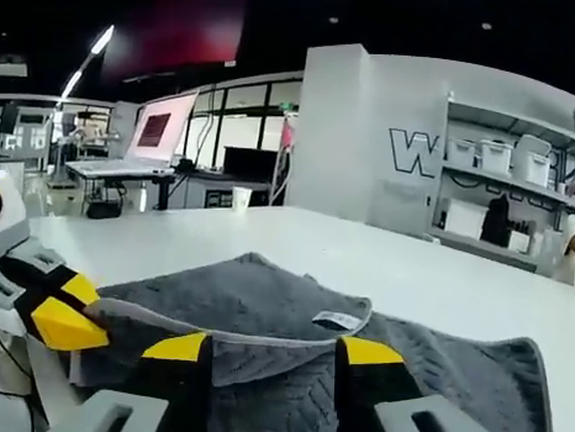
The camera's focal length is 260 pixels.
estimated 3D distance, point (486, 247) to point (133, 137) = 2.42 m
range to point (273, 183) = 2.99 m
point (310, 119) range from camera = 2.81 m
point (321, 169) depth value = 2.78 m
